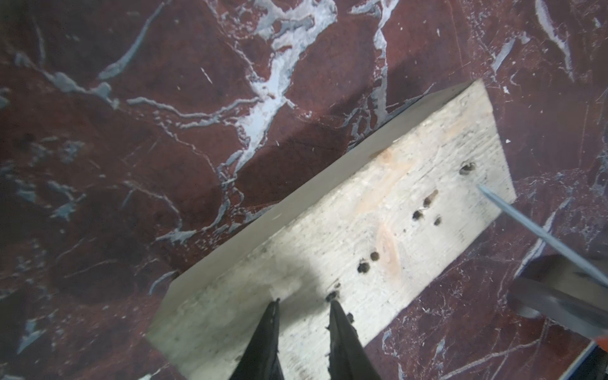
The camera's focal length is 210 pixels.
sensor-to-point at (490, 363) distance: 21.6 centimetres
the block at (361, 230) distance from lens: 10.6 centimetres
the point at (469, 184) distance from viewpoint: 12.4 centimetres
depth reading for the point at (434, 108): 11.8 centimetres
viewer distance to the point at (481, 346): 20.8 centimetres
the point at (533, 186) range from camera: 20.4 centimetres
